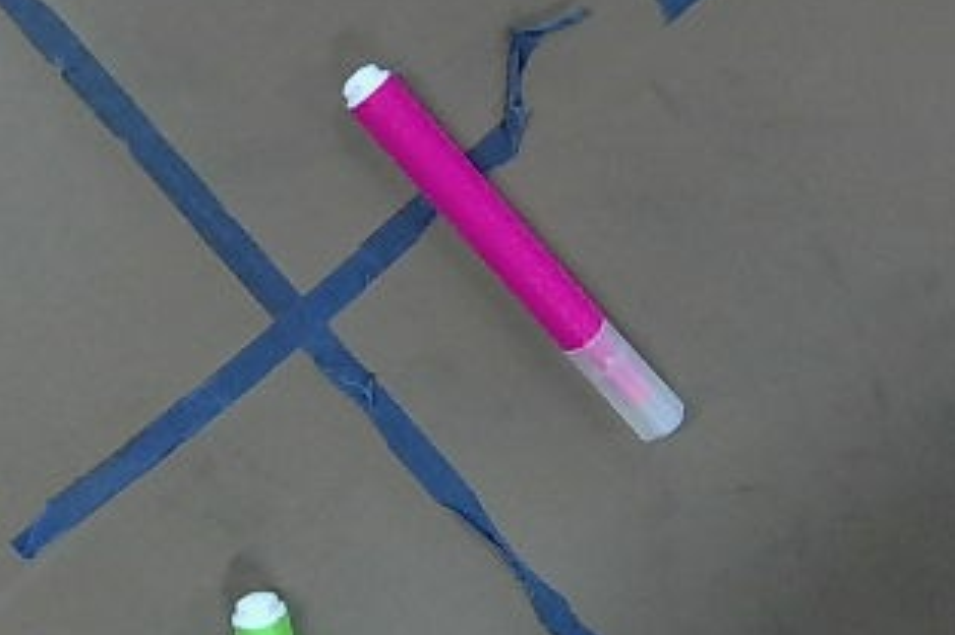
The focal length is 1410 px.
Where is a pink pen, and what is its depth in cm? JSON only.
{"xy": [382, 102], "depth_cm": 38.4}
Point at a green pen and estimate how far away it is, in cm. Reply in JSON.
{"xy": [260, 624], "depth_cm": 39.1}
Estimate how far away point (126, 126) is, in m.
0.387
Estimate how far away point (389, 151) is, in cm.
39.0
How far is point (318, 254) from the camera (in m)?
0.396
